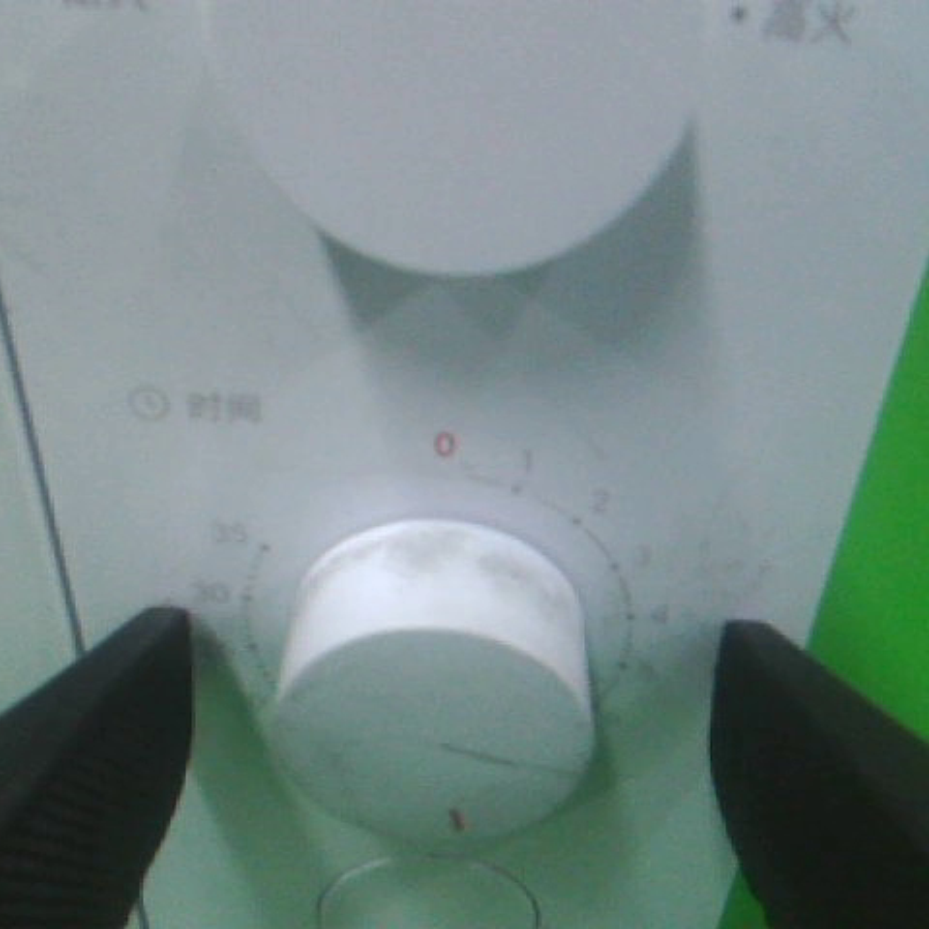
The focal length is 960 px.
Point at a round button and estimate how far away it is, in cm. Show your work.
Location: (428, 900)
Edge pixels: (326, 893), (527, 893)
Size in pixels = 527 - 326 = 201 px
Physical size: about 3.1 cm
Depth = focal length * physical size / size in pixels = 960 * 3.1 / 201 = 14.8 cm
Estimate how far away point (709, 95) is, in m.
0.088
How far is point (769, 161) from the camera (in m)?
0.091
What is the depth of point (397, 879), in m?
0.148
